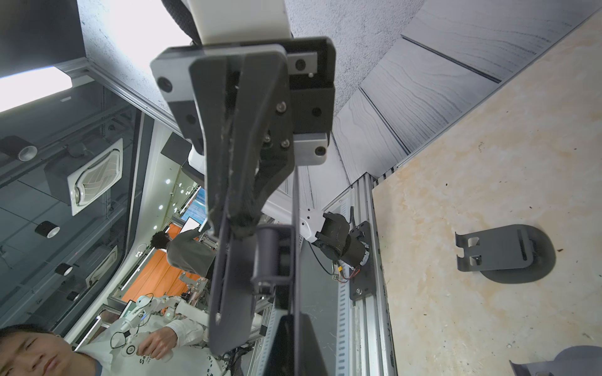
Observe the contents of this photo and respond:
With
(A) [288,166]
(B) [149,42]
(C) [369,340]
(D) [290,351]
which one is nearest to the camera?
(D) [290,351]

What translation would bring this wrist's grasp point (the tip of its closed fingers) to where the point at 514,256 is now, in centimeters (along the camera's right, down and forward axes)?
(27.9, 1.6, 17.5)

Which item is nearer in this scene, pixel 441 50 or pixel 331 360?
pixel 331 360

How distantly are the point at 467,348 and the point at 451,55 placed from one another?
0.544 meters

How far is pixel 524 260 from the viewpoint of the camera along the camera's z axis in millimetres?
265

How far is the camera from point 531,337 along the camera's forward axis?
0.238m

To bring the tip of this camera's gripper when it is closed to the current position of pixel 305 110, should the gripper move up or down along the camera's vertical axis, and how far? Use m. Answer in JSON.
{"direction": "up", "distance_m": 0.099}

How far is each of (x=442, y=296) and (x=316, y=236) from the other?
0.762 ft

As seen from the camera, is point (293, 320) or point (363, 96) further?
point (363, 96)

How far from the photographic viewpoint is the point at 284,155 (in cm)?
11.4

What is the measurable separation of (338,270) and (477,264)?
0.308 metres

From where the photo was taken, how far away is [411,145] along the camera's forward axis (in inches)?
24.20

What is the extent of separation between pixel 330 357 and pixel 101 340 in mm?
889

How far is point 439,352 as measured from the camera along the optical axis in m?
0.301

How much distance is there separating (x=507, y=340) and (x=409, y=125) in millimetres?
490

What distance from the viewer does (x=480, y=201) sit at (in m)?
0.353

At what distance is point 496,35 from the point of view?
0.445m

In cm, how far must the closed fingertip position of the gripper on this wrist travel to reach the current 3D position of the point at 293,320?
1.0

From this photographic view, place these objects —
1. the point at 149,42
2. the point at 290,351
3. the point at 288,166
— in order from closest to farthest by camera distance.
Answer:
the point at 290,351, the point at 288,166, the point at 149,42

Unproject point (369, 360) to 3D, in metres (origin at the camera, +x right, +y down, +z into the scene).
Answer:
(0.132, 0.268, 0.379)

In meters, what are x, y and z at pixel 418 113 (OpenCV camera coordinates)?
(0.328, -0.216, 0.566)

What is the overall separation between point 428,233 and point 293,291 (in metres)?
0.408

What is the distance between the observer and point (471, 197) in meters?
0.368

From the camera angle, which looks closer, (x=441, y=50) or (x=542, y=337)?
(x=542, y=337)

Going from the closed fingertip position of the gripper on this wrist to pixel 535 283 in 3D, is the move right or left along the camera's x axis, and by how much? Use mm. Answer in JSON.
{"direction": "right", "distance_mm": 290}

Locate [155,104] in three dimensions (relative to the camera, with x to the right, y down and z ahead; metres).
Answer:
(-0.451, -0.283, 0.672)

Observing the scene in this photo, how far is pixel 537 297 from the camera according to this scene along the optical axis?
0.817ft
